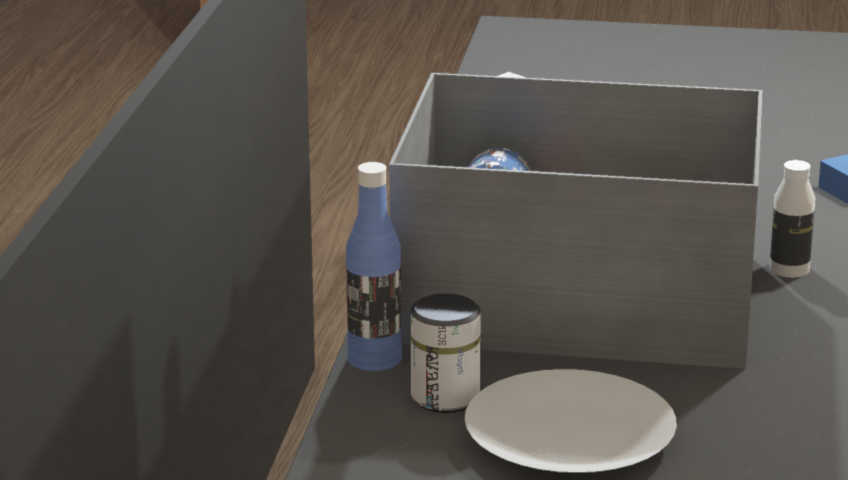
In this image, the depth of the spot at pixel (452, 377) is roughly 7.4 ft.
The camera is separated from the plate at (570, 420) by 7.4 ft.
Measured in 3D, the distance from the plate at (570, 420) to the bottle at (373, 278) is 0.9 ft.
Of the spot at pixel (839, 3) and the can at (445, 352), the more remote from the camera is the spot at pixel (839, 3).
